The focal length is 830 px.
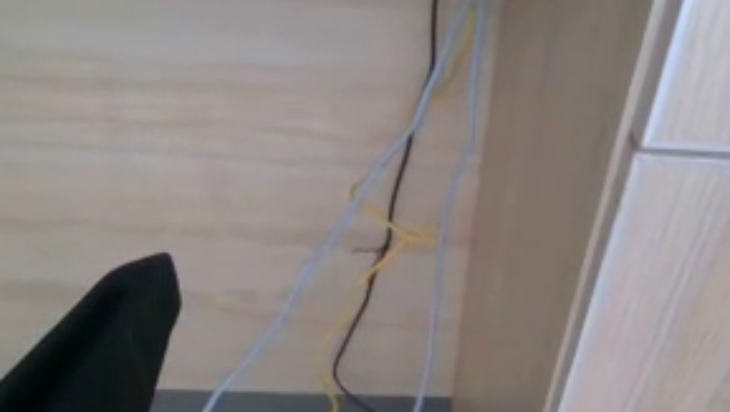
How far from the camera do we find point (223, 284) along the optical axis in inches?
42.74

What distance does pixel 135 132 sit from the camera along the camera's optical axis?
955mm

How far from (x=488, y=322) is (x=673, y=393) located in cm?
31.6

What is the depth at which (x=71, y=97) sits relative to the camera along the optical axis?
938 mm

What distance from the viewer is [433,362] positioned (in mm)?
1133

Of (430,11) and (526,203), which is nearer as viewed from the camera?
(526,203)

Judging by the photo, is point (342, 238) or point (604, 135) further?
point (342, 238)

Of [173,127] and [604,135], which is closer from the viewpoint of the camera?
[604,135]

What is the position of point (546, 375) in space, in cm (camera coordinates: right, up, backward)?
(10.5, -9.9, -47.9)

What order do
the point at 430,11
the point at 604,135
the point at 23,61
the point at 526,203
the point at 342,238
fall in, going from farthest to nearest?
1. the point at 342,238
2. the point at 23,61
3. the point at 430,11
4. the point at 526,203
5. the point at 604,135

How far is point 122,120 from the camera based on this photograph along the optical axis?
948mm

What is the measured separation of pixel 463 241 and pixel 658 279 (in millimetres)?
600

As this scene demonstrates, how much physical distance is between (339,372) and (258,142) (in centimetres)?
37.4

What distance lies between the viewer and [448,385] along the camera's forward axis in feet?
3.784

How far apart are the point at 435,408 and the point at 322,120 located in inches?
18.09

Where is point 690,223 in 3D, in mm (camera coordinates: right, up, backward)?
(145, -9, -373)

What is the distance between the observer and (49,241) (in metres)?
1.064

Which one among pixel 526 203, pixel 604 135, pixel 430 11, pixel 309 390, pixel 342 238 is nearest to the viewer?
pixel 604 135

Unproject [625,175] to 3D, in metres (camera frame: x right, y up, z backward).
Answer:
(0.111, 0.011, -0.362)

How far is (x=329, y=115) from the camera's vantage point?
916mm

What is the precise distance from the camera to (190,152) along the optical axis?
96.5 centimetres

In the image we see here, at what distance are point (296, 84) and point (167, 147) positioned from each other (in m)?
0.169

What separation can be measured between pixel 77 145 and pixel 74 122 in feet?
0.098
